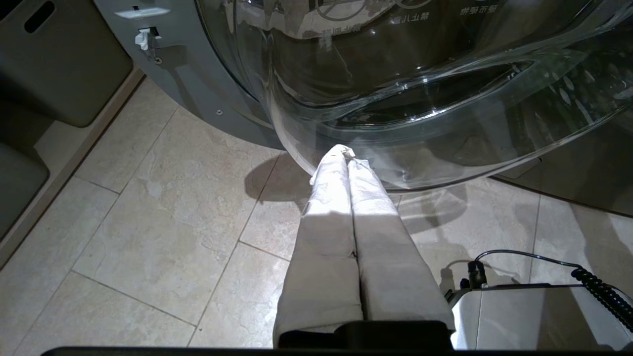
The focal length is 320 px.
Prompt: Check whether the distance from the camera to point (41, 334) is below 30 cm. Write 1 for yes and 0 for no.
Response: 0

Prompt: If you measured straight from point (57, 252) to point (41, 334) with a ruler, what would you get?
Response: ~17.4 cm.

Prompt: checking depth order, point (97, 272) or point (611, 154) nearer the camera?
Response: Point (611, 154).

